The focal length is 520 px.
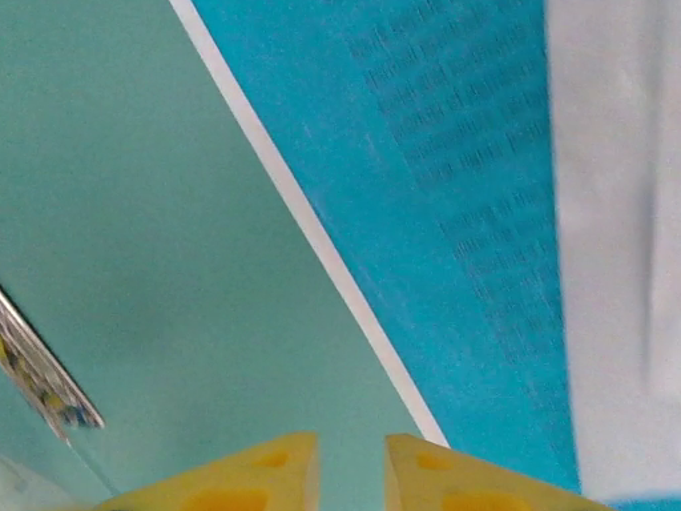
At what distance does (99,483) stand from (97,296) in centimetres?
15.1

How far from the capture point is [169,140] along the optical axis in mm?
146

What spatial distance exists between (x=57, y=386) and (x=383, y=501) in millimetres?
166

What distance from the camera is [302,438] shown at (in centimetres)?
8.6

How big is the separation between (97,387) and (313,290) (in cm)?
14.0

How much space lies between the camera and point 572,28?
0.311 ft

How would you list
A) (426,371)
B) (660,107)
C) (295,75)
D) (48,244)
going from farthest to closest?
(48,244)
(426,371)
(295,75)
(660,107)

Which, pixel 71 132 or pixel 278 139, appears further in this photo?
pixel 71 132

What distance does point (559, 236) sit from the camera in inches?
4.49

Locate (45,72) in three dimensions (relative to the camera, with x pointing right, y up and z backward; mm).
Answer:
(-86, 53, -154)

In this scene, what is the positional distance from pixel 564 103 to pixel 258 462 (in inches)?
3.37

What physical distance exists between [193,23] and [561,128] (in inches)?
3.44

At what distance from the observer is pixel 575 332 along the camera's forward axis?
124 millimetres

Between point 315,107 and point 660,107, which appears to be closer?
point 660,107

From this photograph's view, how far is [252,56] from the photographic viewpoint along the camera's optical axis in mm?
124

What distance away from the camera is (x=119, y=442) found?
0.832ft

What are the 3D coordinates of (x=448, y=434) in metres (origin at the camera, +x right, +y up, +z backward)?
(0.033, -0.055, -0.158)

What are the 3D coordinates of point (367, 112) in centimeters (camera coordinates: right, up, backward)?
(0.6, 3.2, -11.8)

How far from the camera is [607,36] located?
0.306 feet

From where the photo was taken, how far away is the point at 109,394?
23.3 centimetres

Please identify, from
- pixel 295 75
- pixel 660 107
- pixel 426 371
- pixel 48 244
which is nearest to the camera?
pixel 660 107

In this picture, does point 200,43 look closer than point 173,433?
Yes

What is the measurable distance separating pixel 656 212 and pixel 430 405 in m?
0.083
